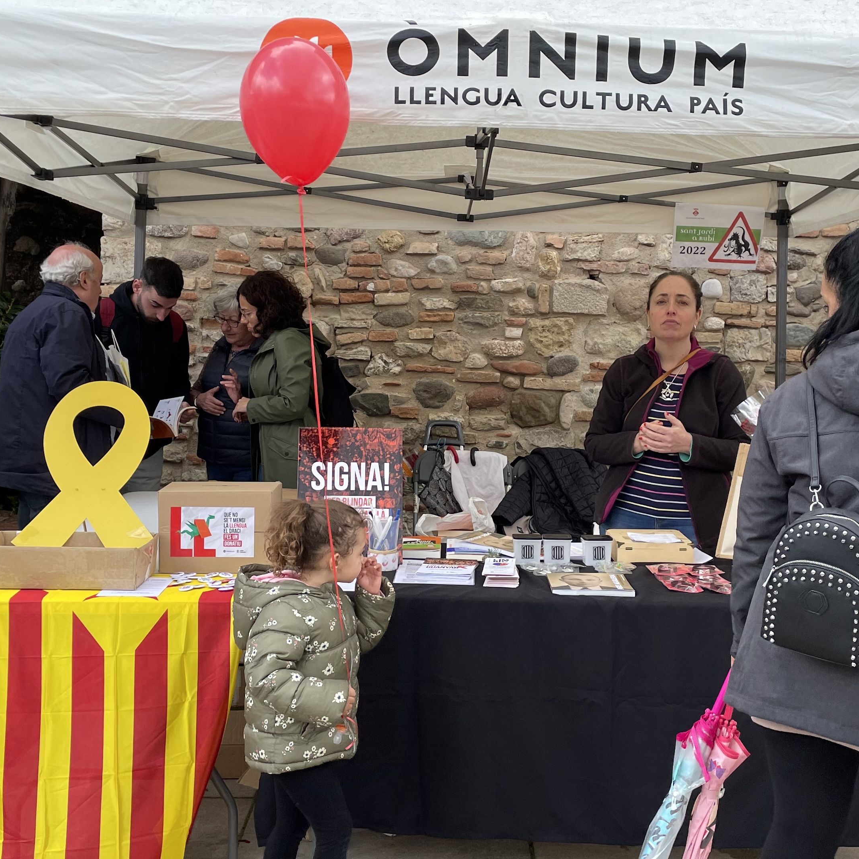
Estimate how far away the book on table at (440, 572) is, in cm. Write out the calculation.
Edges: (397, 571), (474, 573)
Actual size: about 21.0 cm
Size in pixels = sqrt((474 - 397)^2 + (573 - 571)^2) = 77 px
Focal length: about 1070 px
Distance from the camera = focal length * actual size / size in pixels = 1070 * 21.0 / 77 = 291.8 cm
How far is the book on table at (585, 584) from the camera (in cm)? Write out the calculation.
Edges: (549, 584), (631, 586)
Actual size: about 21.3 cm
Size in pixels = sqrt((631 - 549)^2 + (586 - 584)^2) = 82 px
Distance from the camera = focal length * actual size / size in pixels = 1070 * 21.3 / 82 = 277.9 cm
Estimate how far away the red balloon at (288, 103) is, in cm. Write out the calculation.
Edges: (294, 36), (295, 186)
Actual size: about 31.9 cm
Size in pixels = sqrt((295 - 294)^2 + (186 - 36)^2) = 150 px
Distance from the camera = focal length * actual size / size in pixels = 1070 * 31.9 / 150 = 227.6 cm
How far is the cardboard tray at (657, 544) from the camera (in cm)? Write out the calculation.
Edges: (615, 549), (696, 550)
Actual size: about 23.5 cm
Size in pixels = sqrt((696 - 615)^2 + (550 - 549)^2) = 81 px
Distance from the camera = focal length * actual size / size in pixels = 1070 * 23.5 / 81 = 310.4 cm
